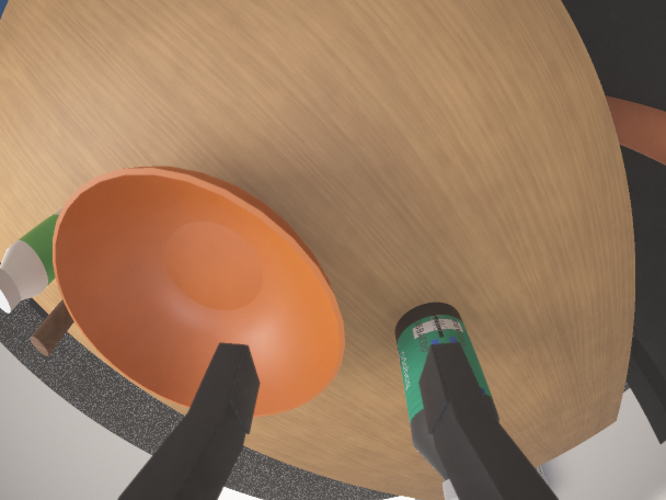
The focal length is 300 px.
Checking: how far is the cylinder at [52, 329] from my camera right now?
[A] 20 centimeters
[B] 39 centimeters
Answer: [A] 20 centimeters
Estimate the distance from the camera to the bottle at [25, 266].
[A] 6 centimeters
[B] 13 centimeters
Answer: [B] 13 centimeters
how far away is the bowl at [195, 285] from the camera in this shot
[A] 6 centimeters
[B] 22 centimeters
[C] 12 centimeters
Answer: [B] 22 centimeters
From the camera, how far is the spot at pixel [372, 133]?
[A] 11 centimeters
[B] 5 centimeters
[C] 17 centimeters
[D] 8 centimeters
Answer: [C] 17 centimeters
How far back from the lens is the spot at pixel [307, 135]?
[A] 3 centimeters
[B] 17 centimeters
[C] 10 centimeters
[D] 5 centimeters
Answer: [B] 17 centimeters
the depth at the spot at pixel [417, 330]?
[A] 65 centimeters
[B] 12 centimeters
[C] 37 centimeters
[D] 21 centimeters
Answer: [D] 21 centimeters
